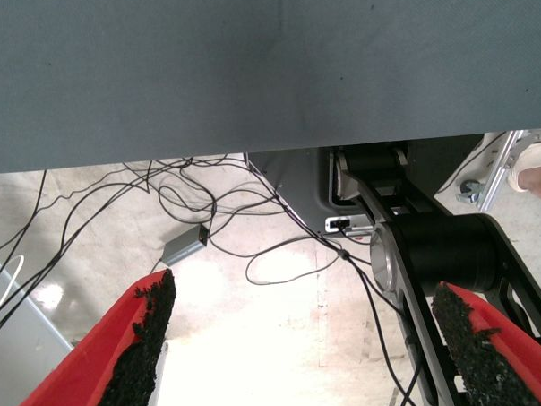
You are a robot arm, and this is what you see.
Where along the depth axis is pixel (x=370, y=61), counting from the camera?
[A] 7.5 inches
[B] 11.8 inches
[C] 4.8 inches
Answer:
A
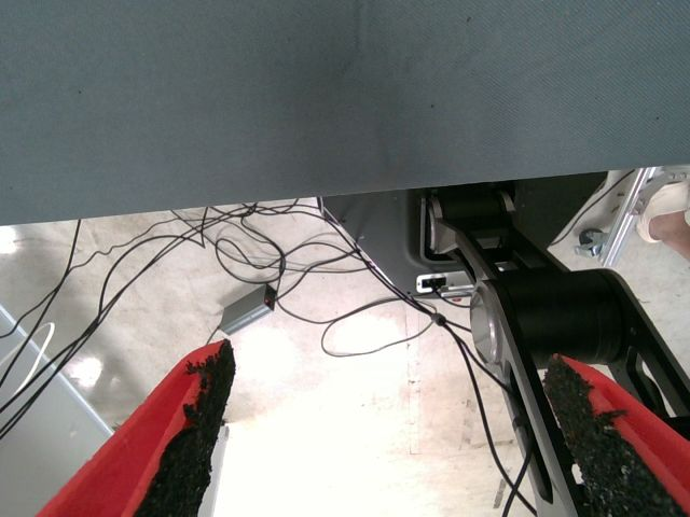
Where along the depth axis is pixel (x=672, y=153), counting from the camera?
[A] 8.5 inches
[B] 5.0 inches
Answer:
A
